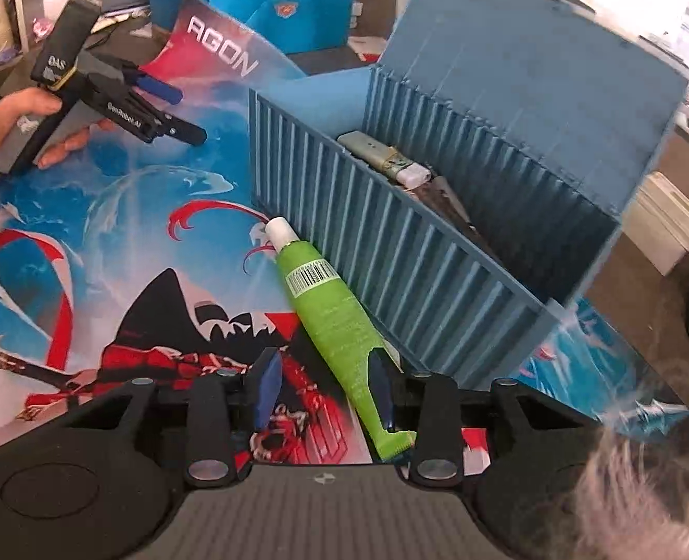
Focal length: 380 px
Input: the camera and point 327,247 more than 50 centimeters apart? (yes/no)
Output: No.
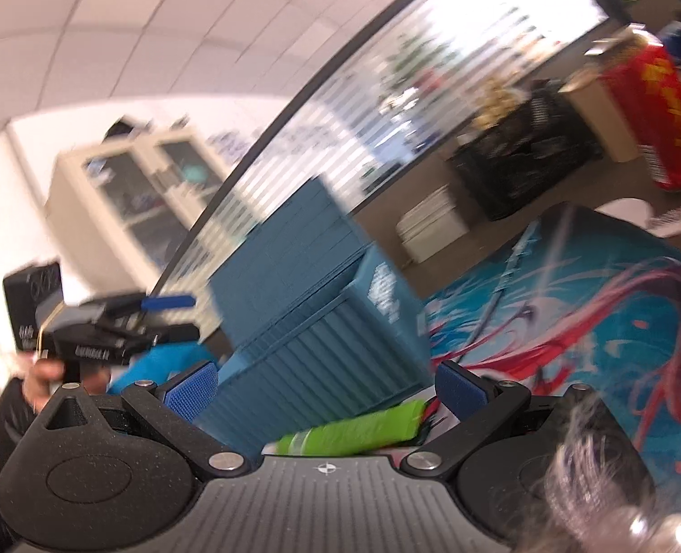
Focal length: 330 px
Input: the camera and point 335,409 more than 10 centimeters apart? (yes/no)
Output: Yes.
